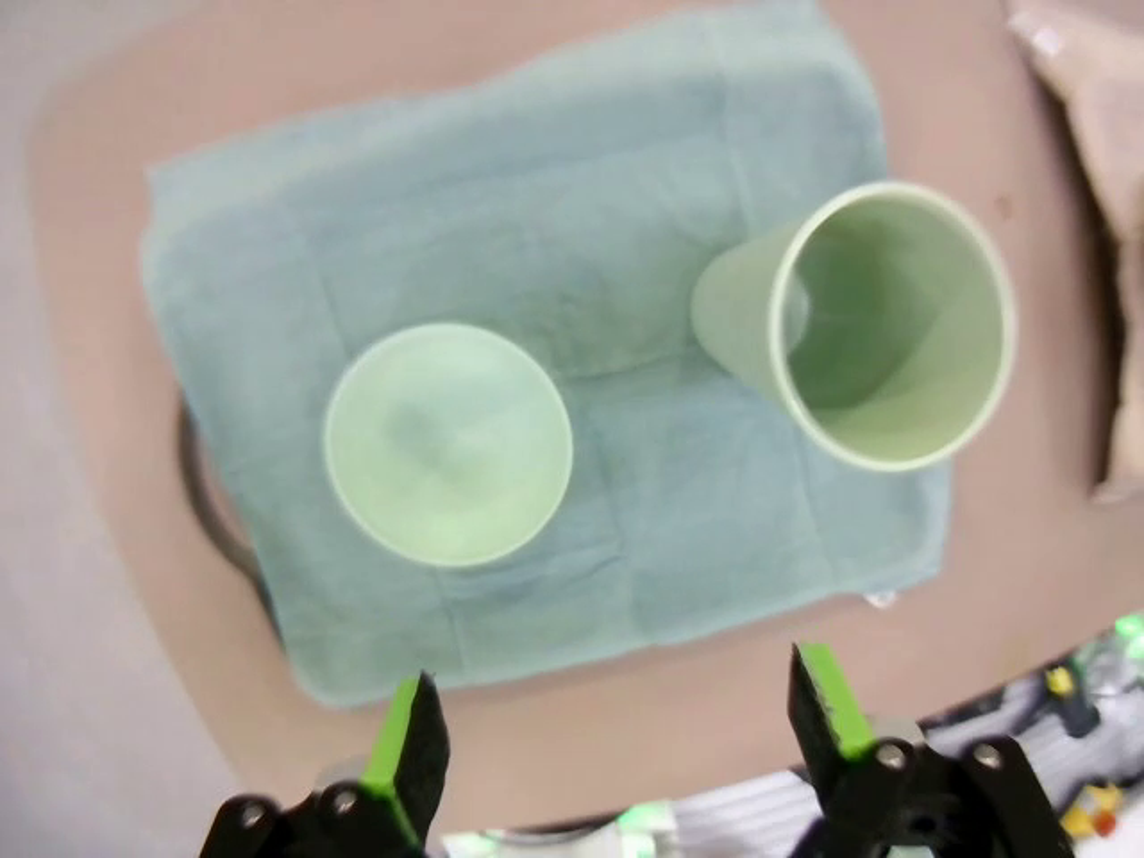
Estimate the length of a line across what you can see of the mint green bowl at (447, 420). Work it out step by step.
Physical size: about 11.7 cm
Opposite edges: (448, 324), (448, 565)
Size in pixels = 565 - 324 = 241 px
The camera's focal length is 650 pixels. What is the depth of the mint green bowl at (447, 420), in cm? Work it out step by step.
Depth = focal length * physical size / size in pixels = 650 * 11.7 / 241 = 31.6 cm
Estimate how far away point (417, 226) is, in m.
0.32
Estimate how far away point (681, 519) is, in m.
0.37
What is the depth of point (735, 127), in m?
0.32
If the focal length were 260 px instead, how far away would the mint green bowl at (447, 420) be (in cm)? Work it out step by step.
Depth = focal length * physical size / size in pixels = 260 * 11.7 / 241 = 12.6 cm
